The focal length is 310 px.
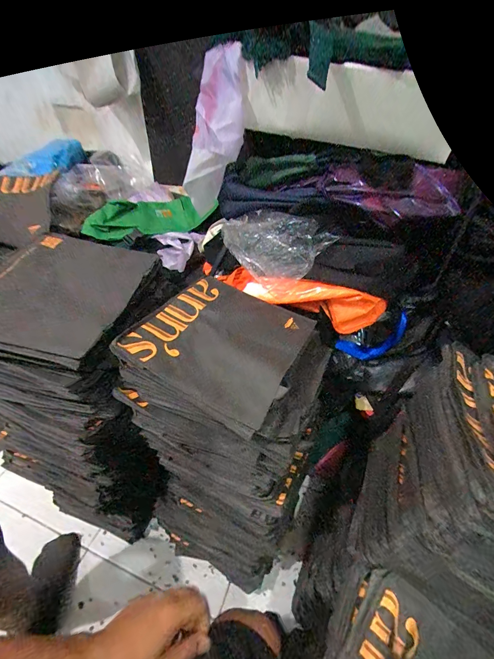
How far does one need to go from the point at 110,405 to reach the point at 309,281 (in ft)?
1.50

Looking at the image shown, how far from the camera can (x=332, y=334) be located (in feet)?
2.39

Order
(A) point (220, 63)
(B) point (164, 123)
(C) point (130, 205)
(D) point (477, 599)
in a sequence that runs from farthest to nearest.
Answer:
(B) point (164, 123) → (C) point (130, 205) → (A) point (220, 63) → (D) point (477, 599)

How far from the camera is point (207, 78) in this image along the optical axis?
22.99 inches

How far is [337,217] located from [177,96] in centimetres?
83.5

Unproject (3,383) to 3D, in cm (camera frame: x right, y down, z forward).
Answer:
(-45.7, 10.0, 57.5)

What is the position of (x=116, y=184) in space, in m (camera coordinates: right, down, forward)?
(-0.501, -0.555, 1.175)

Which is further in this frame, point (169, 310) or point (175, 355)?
point (169, 310)

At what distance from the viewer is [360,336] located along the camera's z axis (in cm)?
73.5

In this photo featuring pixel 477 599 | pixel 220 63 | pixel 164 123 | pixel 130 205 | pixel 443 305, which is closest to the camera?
pixel 477 599

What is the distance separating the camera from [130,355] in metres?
0.49

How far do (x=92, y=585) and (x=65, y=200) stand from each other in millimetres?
1174

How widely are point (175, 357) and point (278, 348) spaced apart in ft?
0.61

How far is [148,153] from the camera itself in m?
1.15

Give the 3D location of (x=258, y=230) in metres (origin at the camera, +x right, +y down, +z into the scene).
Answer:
(0.024, -0.196, 0.610)

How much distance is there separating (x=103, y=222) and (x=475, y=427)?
1.00m

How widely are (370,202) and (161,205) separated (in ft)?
2.15

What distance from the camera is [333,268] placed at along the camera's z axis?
63.9 cm

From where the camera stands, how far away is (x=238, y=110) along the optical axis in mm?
601

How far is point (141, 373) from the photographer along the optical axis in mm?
488

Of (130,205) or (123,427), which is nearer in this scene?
(123,427)

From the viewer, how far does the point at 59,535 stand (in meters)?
0.89

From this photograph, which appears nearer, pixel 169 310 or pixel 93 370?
pixel 93 370
